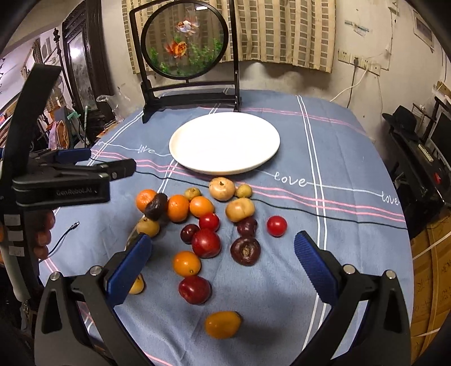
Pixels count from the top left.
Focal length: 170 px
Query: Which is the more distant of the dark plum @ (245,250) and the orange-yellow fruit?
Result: dark plum
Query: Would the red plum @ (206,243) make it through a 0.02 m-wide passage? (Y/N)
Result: N
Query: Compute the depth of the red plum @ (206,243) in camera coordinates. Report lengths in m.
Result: 0.219
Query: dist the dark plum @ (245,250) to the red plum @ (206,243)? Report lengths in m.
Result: 0.054
